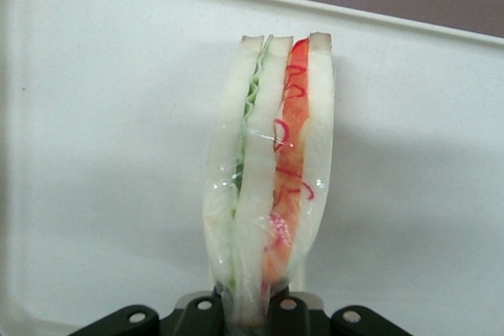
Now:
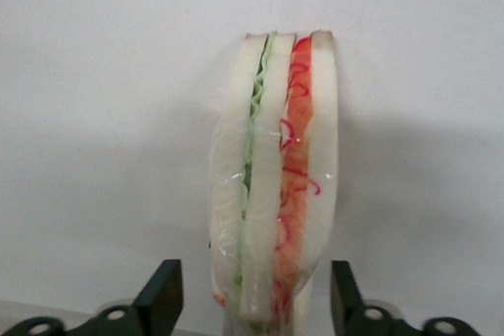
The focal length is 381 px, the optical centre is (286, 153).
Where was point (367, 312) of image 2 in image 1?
on the gripper
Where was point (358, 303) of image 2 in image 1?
on the gripper
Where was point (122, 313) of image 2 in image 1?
on the gripper
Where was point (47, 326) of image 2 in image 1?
on the gripper
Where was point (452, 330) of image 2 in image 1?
on the gripper
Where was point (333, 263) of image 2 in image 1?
on the gripper
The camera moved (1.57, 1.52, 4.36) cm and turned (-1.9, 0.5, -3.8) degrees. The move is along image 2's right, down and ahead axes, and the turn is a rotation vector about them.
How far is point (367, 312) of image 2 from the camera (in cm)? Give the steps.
In image 1: it moves with the camera, so can't triangulate
Depth: about 11.2 cm
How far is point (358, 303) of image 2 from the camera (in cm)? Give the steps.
In image 1: it moves with the camera, so can't triangulate
Depth: about 12.0 cm
